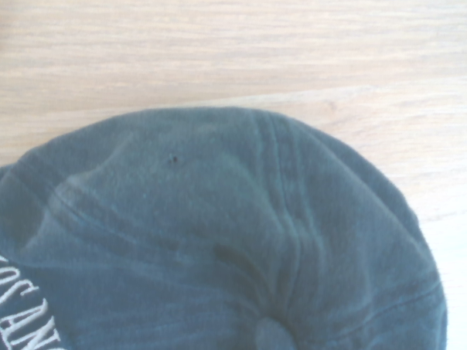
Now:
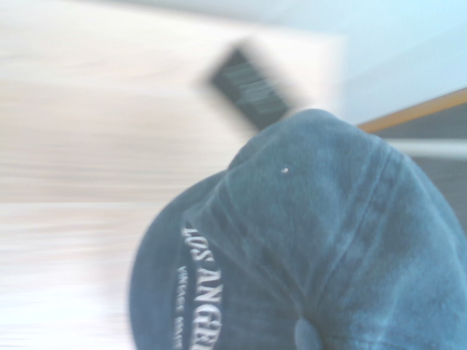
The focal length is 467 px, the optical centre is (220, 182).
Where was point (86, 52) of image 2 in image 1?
out of view
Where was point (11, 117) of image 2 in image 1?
out of view
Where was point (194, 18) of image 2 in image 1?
out of view
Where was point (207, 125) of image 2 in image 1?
out of view
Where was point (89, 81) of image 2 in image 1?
out of view
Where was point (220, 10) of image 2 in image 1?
out of view
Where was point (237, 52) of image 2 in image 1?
out of view
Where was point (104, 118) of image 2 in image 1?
out of view
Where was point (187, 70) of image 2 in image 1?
out of view
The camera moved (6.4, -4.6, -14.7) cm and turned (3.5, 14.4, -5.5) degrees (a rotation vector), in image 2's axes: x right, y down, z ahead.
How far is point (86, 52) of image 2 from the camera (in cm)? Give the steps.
Match in image 1: out of view, so can't triangulate
Depth ≈ 39.5 cm
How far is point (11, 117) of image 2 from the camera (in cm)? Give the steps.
Match in image 1: out of view, so can't triangulate
Depth ≈ 37.0 cm
